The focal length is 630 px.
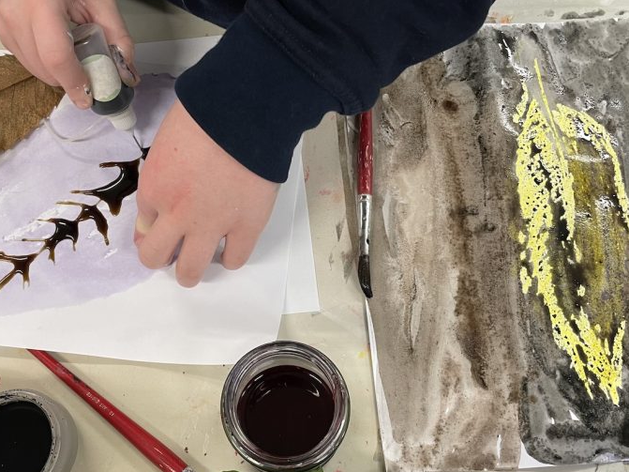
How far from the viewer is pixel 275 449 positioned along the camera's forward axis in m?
0.46

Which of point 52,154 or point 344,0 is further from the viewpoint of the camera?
point 52,154

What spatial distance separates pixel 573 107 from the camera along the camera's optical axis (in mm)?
613

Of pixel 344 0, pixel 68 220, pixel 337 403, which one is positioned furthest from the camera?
pixel 68 220

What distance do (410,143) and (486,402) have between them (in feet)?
0.77

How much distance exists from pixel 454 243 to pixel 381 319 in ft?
0.31

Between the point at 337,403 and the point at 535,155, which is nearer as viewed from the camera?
the point at 337,403

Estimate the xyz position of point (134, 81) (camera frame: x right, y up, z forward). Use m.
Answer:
(-0.16, 0.14, 0.57)

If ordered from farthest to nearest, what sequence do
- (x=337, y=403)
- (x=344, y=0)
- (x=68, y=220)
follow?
(x=68, y=220) > (x=337, y=403) > (x=344, y=0)

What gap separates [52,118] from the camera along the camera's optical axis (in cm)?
59

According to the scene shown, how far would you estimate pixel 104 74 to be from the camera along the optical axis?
0.53 metres

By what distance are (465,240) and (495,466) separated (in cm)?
18

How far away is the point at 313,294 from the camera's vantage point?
545mm

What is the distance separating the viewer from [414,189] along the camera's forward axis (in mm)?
573

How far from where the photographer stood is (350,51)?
41 centimetres

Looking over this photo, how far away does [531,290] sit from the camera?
54 cm

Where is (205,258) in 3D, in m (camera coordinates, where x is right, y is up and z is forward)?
(-0.09, -0.02, 0.50)

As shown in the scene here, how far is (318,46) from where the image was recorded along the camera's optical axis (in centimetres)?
41

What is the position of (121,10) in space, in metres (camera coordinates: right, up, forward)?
(-0.20, 0.23, 0.65)

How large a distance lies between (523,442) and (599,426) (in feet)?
0.20

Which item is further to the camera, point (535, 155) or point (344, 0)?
point (535, 155)

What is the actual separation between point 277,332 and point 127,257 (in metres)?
0.15

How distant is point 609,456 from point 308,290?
0.87ft
